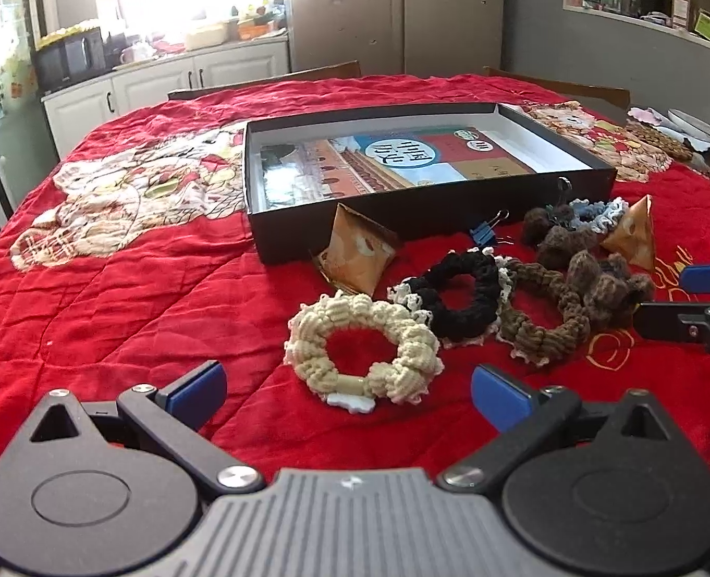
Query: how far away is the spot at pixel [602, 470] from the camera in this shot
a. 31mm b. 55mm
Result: b.
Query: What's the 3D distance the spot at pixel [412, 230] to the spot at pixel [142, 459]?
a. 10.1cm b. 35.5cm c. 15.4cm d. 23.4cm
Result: d.
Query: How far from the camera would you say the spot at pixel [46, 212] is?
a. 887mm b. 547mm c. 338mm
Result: c.
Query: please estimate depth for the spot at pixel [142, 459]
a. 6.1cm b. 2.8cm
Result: a.
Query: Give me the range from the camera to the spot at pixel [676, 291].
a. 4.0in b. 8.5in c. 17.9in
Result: b.
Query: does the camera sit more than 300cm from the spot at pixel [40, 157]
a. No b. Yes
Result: a.
